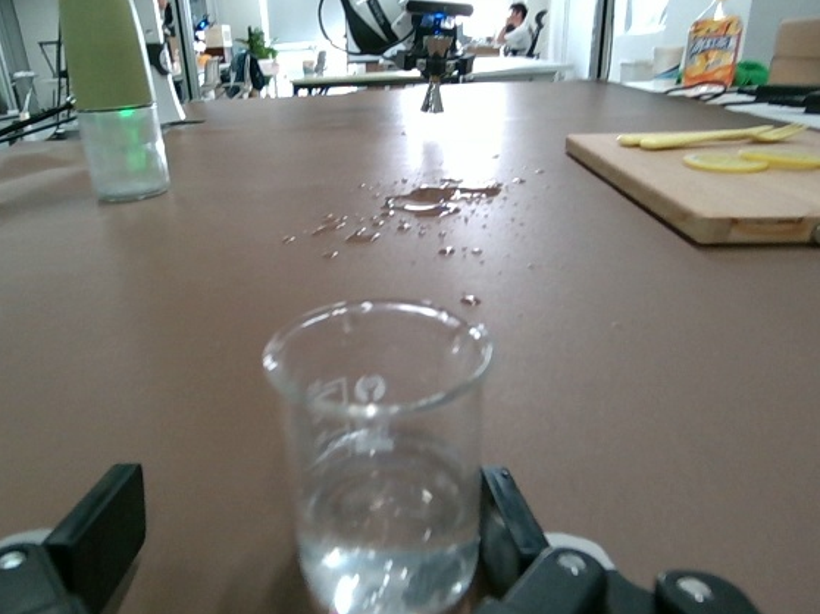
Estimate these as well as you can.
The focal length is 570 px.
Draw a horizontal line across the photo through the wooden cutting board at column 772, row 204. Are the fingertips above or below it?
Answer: below
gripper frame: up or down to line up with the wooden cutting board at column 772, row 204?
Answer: up
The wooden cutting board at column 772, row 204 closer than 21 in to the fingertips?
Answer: yes
